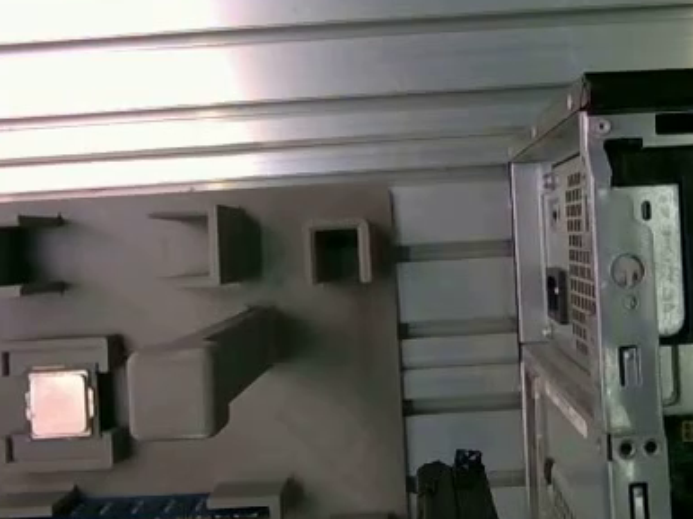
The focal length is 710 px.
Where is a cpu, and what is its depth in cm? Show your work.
Position in the image: (58, 403)
Edges: (27, 404), (94, 404)
Apparent size = 94 - 27 = 67 px
Actual size ≈ 3.3 cm
Depth = focal length × actual size / apparent size = 710 × 3.3 / 67 = 35.0 cm
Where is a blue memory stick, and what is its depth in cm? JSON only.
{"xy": [122, 510], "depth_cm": 34.7}
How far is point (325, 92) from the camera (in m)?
0.376
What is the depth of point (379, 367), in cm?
36.7
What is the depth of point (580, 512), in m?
0.238
